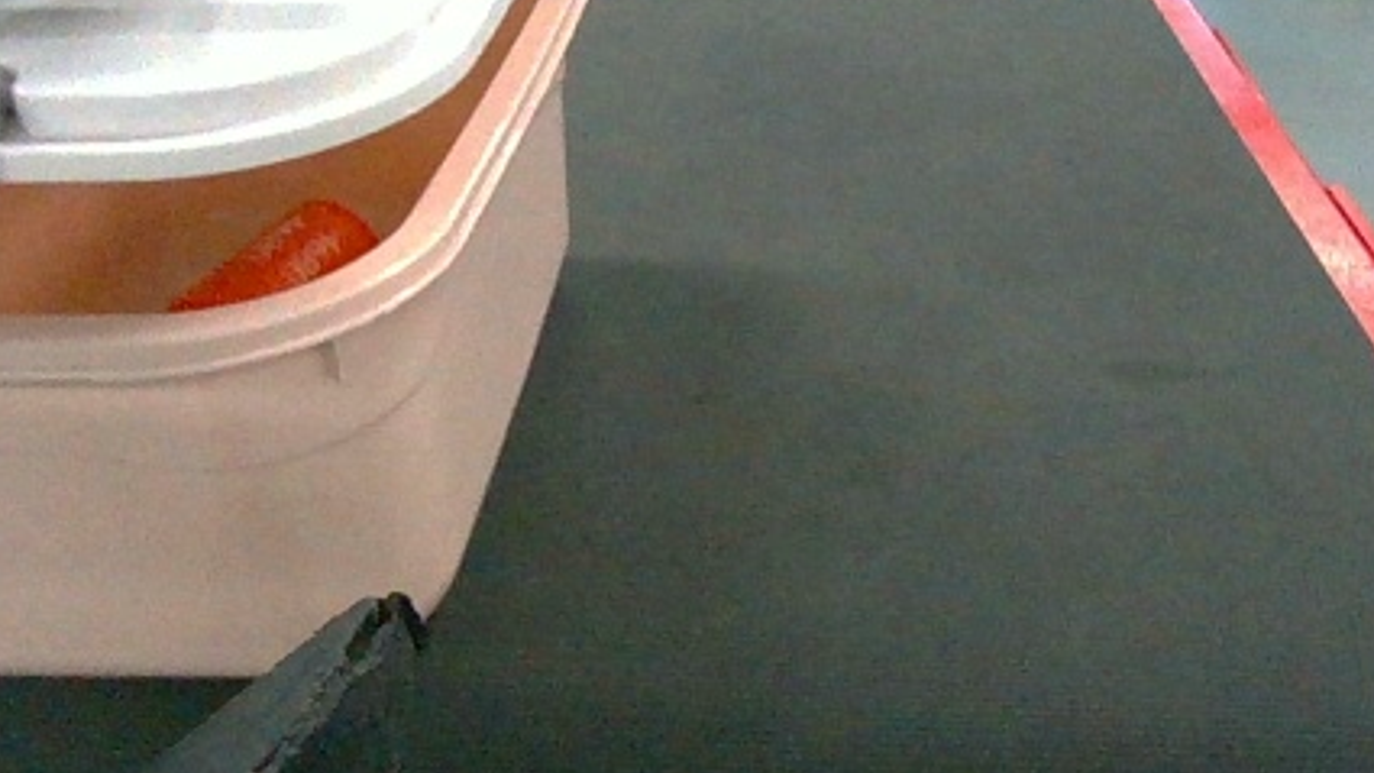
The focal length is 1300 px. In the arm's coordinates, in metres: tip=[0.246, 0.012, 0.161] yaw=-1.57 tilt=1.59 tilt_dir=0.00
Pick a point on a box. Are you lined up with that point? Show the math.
Box: pixel (143, 444)
Going straight down, the gripper lands: below the image
Error right in the image ~ -0.174 m
Error up in the image ~ 0.180 m
Image right, in the arm's axes = (cos(yaw), sin(yaw)) = (cos(-1.57), sin(-1.57)) = (0.001, -1.000)
Image up, in the arm's axes = (-sin(yaw), cos(yaw)) = (1.000, 0.001)
Move = error right * image right + error up * image up = -0.174 * (0.001, -1.000) + 0.180 * (1.000, 0.001) = (0.180, 0.174) m
Target = tip + move = (0.246, 0.012) + (0.180, 0.174) = (0.426, 0.186) m
Distance to move = sqrt(0.180**2 + 0.174**2) = 0.250 m
Lined up (within 0.02 m)? 0.250 >= 0.02, so no
